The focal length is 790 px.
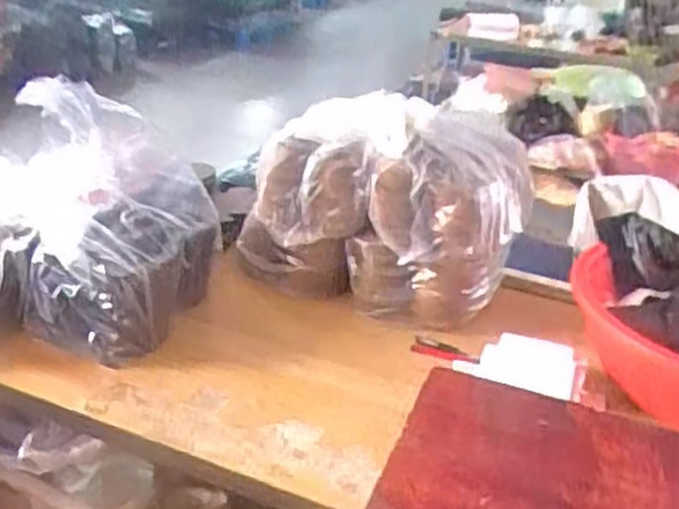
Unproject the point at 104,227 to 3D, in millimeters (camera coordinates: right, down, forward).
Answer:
(-315, -36, 1045)

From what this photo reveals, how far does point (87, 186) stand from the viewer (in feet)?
3.552

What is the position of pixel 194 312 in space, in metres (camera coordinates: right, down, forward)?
(-0.223, 0.090, 1.203)

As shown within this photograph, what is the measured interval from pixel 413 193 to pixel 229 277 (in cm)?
35.8

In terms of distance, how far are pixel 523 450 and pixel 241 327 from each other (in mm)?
630

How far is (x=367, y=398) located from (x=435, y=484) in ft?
1.520

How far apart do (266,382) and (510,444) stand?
1.602ft

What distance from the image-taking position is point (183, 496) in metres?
1.239

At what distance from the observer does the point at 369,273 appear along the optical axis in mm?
1183

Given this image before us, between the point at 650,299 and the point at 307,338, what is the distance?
478 mm

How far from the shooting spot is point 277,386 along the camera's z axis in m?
1.030

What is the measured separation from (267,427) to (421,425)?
384mm

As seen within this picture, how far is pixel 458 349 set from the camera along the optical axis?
115.1 centimetres

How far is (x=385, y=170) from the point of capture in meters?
1.117

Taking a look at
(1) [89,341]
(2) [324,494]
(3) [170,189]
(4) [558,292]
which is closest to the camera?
(2) [324,494]

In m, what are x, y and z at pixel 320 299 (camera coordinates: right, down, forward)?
(-0.029, 0.070, 1.229)

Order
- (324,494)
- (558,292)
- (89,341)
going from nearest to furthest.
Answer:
(324,494)
(89,341)
(558,292)

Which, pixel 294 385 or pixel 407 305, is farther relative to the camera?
pixel 407 305

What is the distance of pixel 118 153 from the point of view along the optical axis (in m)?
1.102

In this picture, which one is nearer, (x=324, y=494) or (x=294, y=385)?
(x=324, y=494)

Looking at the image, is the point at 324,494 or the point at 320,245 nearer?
the point at 324,494

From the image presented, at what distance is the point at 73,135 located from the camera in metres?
1.060

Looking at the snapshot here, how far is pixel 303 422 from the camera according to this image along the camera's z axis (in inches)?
38.15
